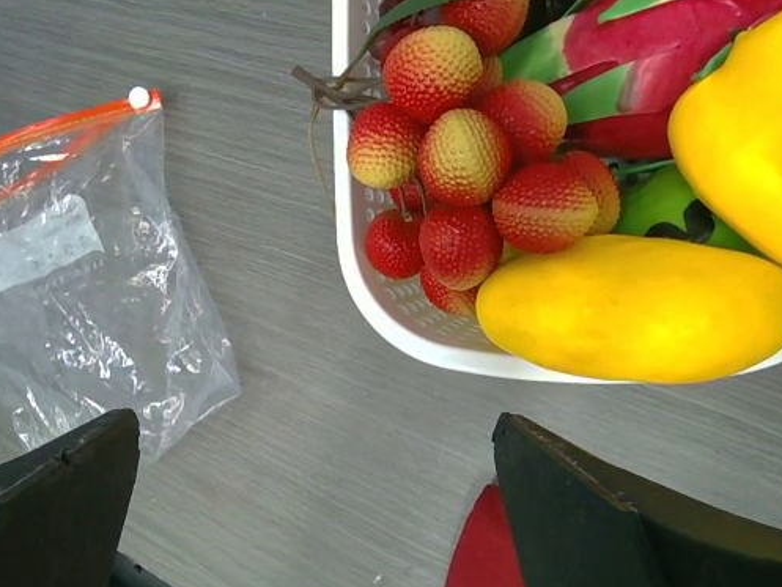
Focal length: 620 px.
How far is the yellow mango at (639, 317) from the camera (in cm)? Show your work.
Physical size ≈ 5.7 cm
Edge pixels: (634, 380), (647, 238)
Apparent size = √((647 - 634)² + (380 - 238)²) = 143 px
Distance from the camera = focal length × physical size / apparent size = 620 × 5.7 / 143 = 24.7 cm
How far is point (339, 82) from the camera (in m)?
0.320
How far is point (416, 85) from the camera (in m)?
0.246
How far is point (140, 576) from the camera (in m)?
0.521
